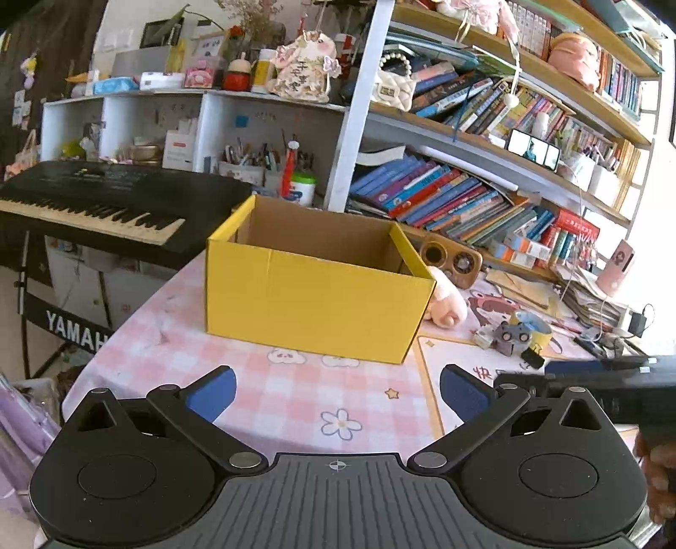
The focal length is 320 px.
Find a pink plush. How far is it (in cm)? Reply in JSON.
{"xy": [447, 309], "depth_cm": 46.1}
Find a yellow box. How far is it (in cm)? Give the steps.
Location: (296, 277)
Edges: (206, 259), (427, 302)
Apparent span = √((427 − 206)² + (302 − 259)²) = 225 px
Physical span ≈ 23.8 cm
Depth = focal length × physical span / apparent span = 320 × 23.8 / 225 = 33.8 cm
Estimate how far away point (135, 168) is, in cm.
70.4
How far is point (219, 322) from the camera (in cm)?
33.7
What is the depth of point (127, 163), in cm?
74.6
